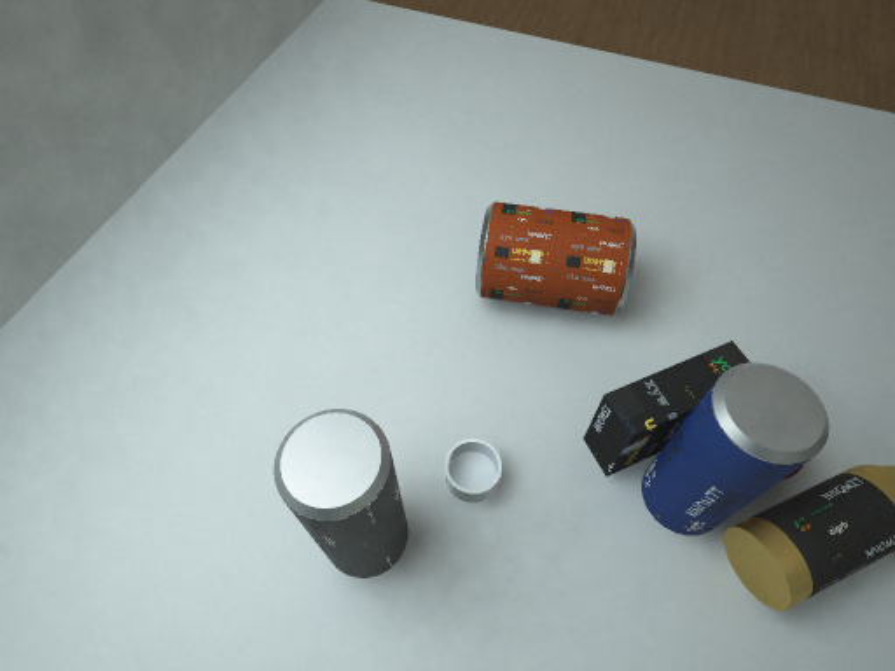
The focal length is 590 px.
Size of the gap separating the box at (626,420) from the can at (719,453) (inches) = 0.2 inches
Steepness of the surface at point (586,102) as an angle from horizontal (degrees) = 0 deg
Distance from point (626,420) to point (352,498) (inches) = 6.8 inches
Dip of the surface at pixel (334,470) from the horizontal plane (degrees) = 0 deg
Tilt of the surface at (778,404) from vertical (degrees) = 90 deg
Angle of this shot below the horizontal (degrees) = 57 deg
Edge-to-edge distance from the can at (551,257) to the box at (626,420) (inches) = 2.7 inches
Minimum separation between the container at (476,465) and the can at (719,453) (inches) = 3.7 inches
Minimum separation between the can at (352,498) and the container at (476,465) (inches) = 1.3 inches
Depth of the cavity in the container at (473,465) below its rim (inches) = 0.6 inches
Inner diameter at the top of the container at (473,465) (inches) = 1.3 inches
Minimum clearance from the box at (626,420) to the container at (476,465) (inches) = 2.5 inches
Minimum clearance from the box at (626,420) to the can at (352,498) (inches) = 5.3 inches
